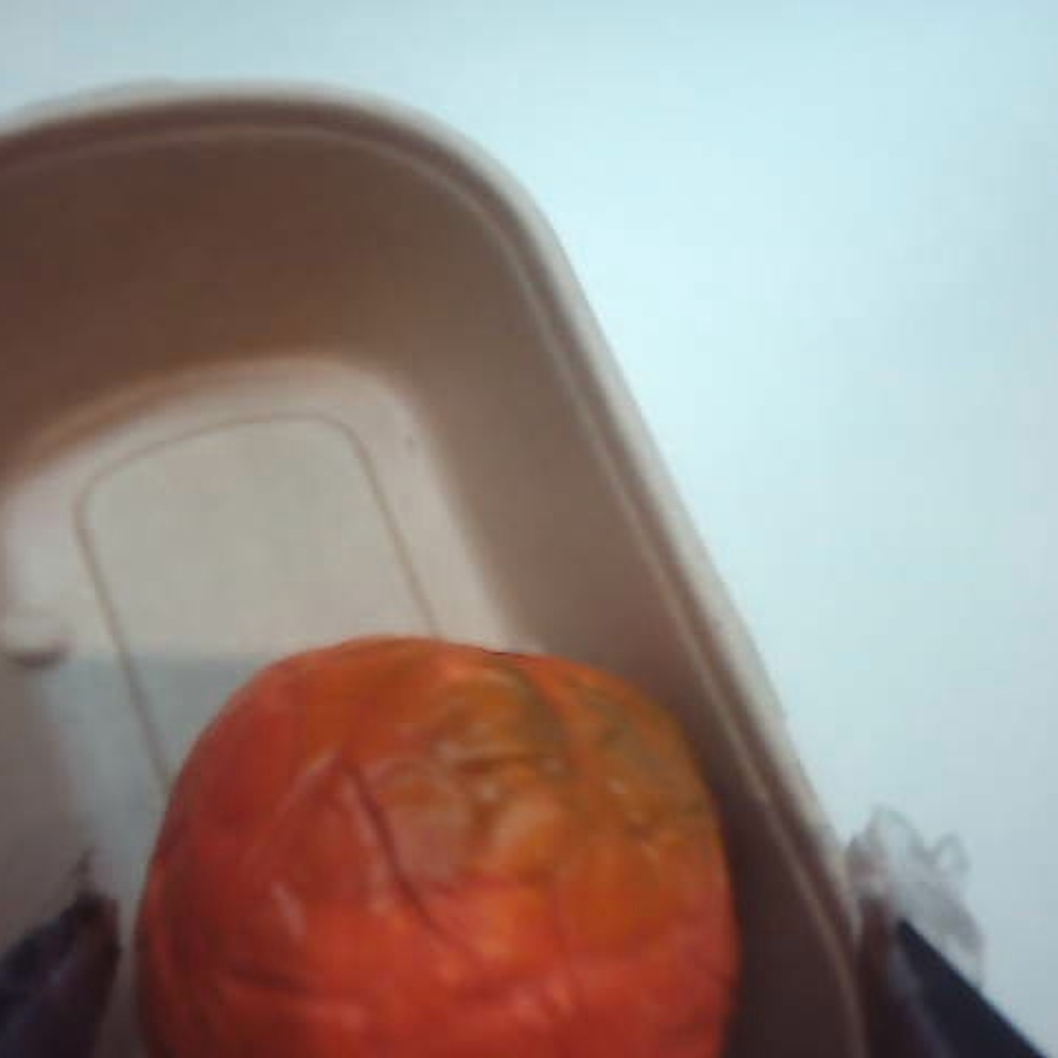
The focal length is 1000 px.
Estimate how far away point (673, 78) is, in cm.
23.9
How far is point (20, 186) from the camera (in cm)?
14.6
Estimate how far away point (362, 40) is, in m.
0.223
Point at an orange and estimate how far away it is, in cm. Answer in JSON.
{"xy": [437, 849], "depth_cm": 9.5}
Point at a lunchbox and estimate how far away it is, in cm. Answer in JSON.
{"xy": [664, 552], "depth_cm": 14.4}
